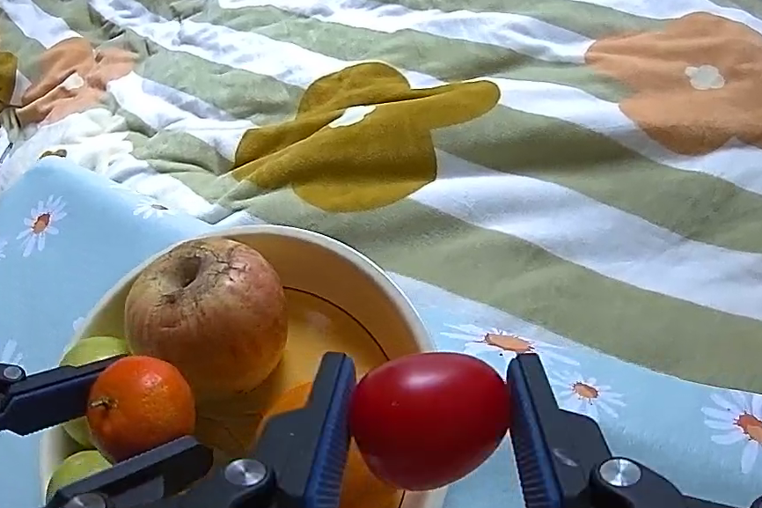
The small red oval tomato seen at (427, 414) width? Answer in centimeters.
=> 3.4 cm
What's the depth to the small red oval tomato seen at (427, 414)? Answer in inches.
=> 4.2 in
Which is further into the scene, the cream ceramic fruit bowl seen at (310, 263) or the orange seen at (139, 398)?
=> the cream ceramic fruit bowl
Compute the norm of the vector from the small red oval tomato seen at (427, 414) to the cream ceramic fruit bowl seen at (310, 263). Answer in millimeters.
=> 155 mm
